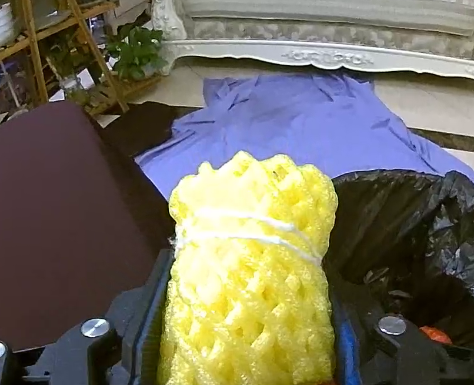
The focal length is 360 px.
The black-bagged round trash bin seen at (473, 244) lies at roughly 26.6 centimeters from the camera.
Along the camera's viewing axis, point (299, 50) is 142.4 centimeters out.
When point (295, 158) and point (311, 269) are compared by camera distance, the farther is point (295, 158).
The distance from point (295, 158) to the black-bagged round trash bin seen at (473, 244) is 89.3 centimeters.
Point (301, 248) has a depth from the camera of 8.9 centimeters.
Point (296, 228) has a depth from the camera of 9.2 centimeters.
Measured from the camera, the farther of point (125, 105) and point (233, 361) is point (125, 105).
